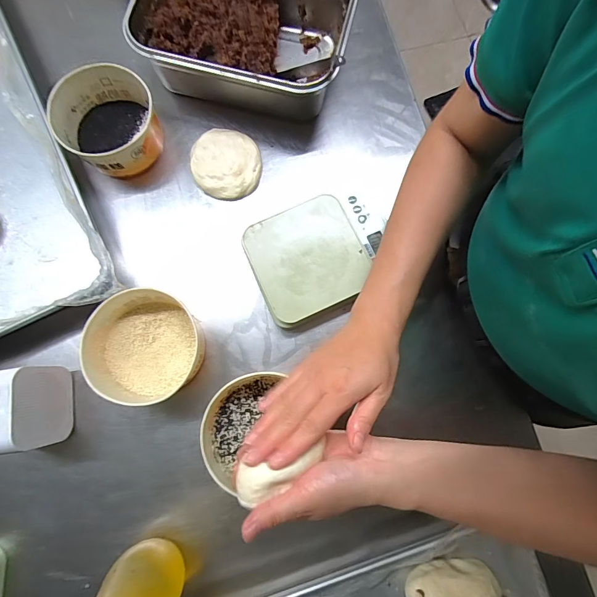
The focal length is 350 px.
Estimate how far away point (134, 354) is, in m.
0.40
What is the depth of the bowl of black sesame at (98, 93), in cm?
49.4
